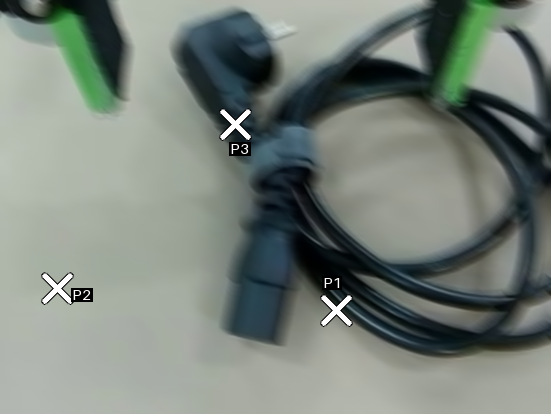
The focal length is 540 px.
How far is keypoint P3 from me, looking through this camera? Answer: The camera is 20.4cm from keypoint P3.
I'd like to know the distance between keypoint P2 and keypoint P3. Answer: The distance is about 9.7cm.
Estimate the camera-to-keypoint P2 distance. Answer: Roughly 20.4cm.
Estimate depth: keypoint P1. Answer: About 19.6cm from the camera.
